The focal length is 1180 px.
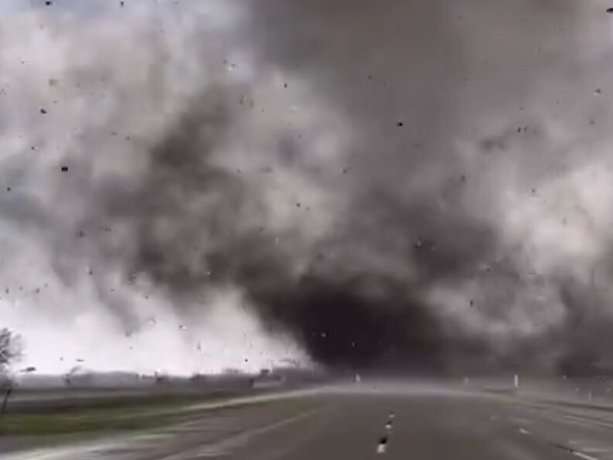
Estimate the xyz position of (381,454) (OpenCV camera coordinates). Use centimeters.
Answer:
(178, 533, 2818)

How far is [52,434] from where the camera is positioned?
4329 cm

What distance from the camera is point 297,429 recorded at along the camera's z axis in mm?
42144

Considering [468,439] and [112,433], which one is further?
[112,433]

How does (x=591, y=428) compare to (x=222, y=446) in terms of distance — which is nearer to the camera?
(x=222, y=446)

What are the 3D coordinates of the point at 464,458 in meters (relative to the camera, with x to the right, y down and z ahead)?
(3.58, 5.19, 27.10)

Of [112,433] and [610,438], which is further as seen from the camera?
[112,433]

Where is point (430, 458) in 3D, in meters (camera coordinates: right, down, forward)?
(2.78, 5.16, 26.79)

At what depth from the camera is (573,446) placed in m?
32.5

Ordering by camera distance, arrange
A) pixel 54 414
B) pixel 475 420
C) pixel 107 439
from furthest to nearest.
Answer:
pixel 54 414
pixel 475 420
pixel 107 439

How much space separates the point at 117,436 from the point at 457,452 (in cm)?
1621

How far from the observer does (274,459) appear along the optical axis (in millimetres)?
26835

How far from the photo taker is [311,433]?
1542 inches

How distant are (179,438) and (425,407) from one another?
34.4 m

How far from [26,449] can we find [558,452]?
1501 cm

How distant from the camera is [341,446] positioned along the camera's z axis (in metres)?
31.7

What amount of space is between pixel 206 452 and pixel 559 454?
880 cm

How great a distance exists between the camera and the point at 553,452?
29.6m

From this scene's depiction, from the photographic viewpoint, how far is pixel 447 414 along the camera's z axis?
58142 mm

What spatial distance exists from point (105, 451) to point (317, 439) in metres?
6.59

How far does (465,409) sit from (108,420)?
20579 mm

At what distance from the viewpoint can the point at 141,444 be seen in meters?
35.3

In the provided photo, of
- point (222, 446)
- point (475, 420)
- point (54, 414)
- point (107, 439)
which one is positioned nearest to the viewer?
point (222, 446)
